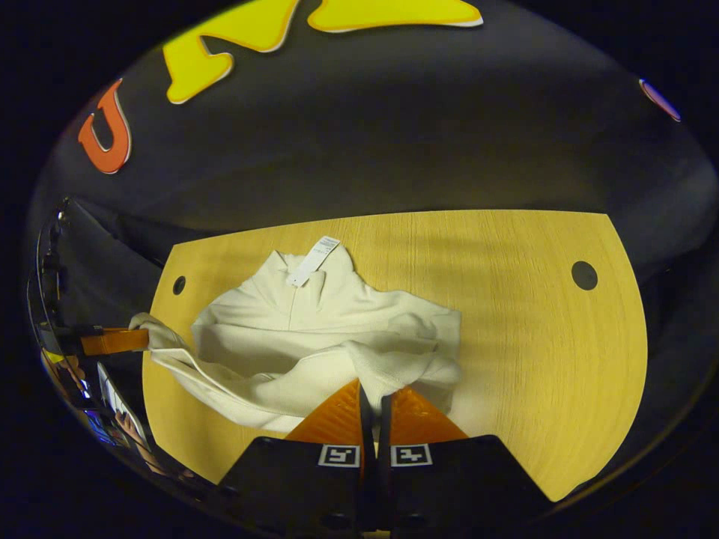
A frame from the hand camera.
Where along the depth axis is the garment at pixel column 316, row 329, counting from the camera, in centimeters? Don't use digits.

Thirty-four centimetres

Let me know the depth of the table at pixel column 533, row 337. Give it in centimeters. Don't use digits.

Twenty-six centimetres

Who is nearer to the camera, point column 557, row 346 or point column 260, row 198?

Point column 557, row 346

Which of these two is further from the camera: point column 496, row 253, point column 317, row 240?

Point column 317, row 240

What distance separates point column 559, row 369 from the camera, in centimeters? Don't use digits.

Twenty-two centimetres

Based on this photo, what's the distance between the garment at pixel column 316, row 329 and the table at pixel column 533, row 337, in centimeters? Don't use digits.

Thirty-two centimetres

